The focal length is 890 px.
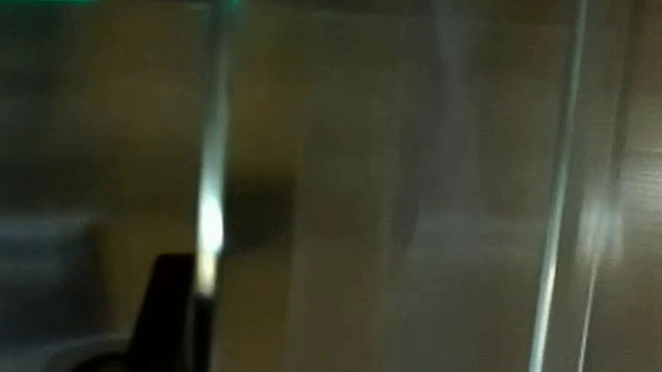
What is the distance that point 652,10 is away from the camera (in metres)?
0.481

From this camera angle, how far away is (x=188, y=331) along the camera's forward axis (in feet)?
0.440

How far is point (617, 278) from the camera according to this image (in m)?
0.497

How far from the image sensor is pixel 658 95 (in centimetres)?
49.4

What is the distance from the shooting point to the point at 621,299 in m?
0.502

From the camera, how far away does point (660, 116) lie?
1.633ft

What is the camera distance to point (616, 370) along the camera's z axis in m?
0.511

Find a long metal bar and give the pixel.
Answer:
[217,114]

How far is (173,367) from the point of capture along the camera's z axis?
121 mm
